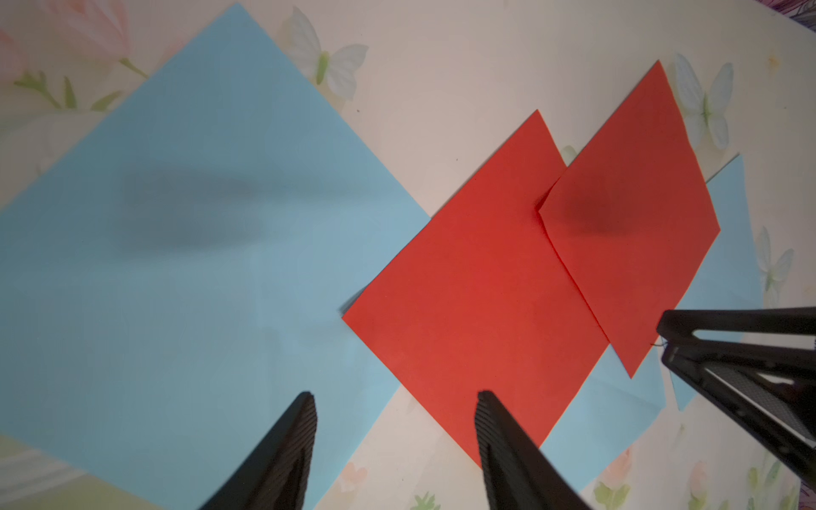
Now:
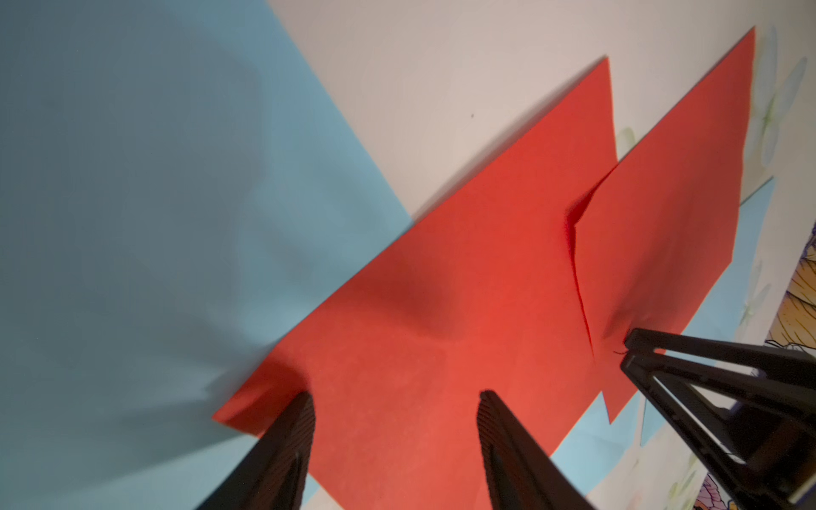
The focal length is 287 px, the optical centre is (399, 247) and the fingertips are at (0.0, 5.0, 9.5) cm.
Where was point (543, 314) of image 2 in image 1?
[534, 275]
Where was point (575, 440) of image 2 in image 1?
[594, 387]
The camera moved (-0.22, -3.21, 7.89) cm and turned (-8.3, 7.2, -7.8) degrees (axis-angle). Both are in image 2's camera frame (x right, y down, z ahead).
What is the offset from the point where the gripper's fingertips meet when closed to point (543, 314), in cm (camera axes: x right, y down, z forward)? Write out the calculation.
In image 1: (534, 275)
Lens distortion: small
Corrected for the turn = (534, 275) rotated by (8.3, -7.2, 7.8) degrees = (489, 248)
Parallax in y = 248 - 314 = -66 px
Pixels from centre = 248 - 247 = 1 px
Depth = (focal length · move down - pixels from centre · move ahead) / parallax = (287 · (-3.21) - 1 · 7.89) / (-66) = (-921.27 - 7.89) / (-66) = -929.16 / (-66) = 14.1 cm
Right of the camera ≈ 7.1 cm
Down from the camera ≈ 3.1 cm
From the fingertips = (right, down, depth) - fingertips = (7.1, 3.1, 14.1) - (0.0, 5.0, 9.5) = (7.1, -1.9, 4.6) cm
If I closed now, would that point be between the fingertips? no
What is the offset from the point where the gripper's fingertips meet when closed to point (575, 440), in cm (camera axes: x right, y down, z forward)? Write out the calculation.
In image 1: (594, 387)
Lens distortion: small
Corrected for the turn = (594, 387) rotated by (8.3, -7.2, 7.8) degrees = (521, 351)
Parallax in y = 351 - 440 = -89 px
Pixels from centre = 351 - 247 = 104 px
Depth = (focal length · move down - pixels from centre · move ahead) / parallax = (287 · (-3.21) - 104 · 7.89) / (-89) = (-921.27 - 820.56) / (-89) = -1741.83 / (-89) = 19.6 cm
Right of the camera ≈ 12.1 cm
Down from the camera ≈ 12.4 cm
From the fingertips = (right, down, depth) - fingertips = (12.1, 12.4, 19.6) - (0.0, 5.0, 9.5) = (12.1, 7.4, 10.1) cm
If I closed now, would that point be between the fingertips? no
